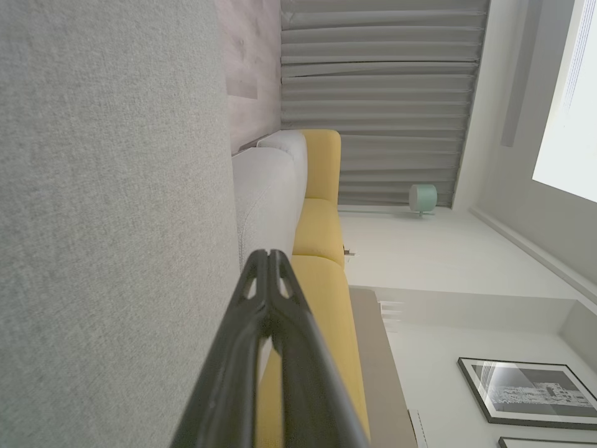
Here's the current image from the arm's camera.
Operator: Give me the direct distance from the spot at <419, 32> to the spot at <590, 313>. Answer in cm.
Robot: 281 centimeters
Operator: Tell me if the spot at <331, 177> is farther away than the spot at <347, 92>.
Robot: no
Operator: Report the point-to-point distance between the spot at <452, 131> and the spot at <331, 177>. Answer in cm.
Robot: 160 centimeters
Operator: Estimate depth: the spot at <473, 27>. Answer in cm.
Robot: 312 centimeters
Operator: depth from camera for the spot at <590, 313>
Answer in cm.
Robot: 187 centimeters
